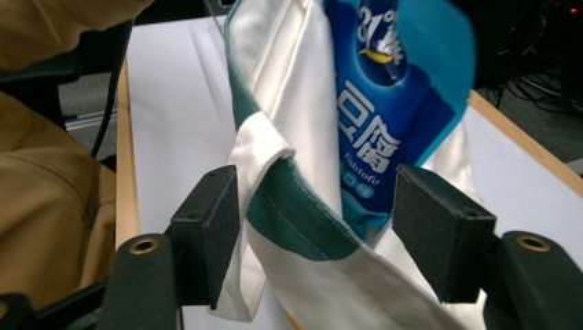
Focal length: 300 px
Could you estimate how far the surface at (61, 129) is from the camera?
422 mm.
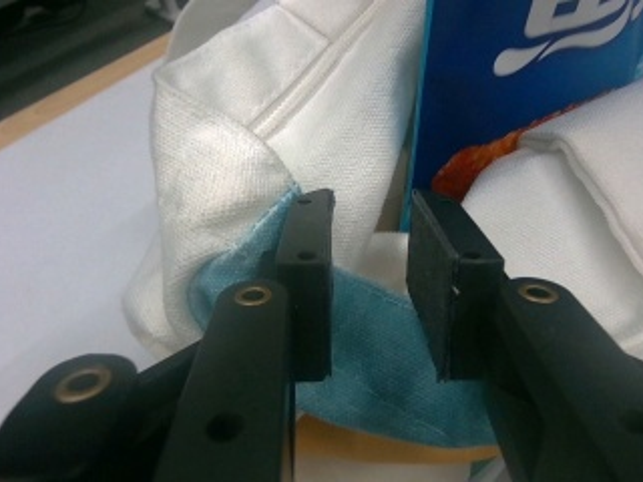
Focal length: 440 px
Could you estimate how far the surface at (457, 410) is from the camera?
92 mm.
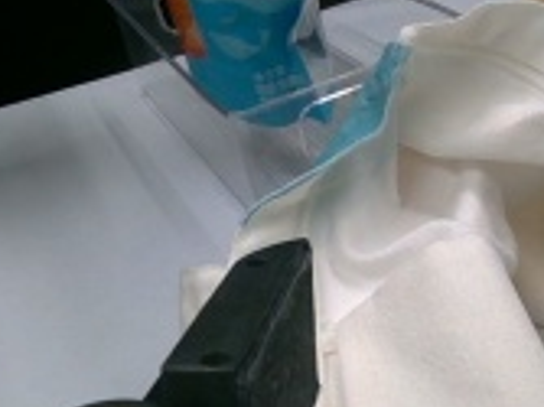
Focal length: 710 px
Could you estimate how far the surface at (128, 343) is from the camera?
367 mm.
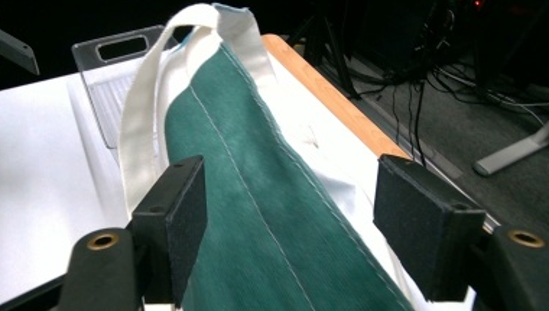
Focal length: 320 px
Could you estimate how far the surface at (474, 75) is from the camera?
1780 mm.
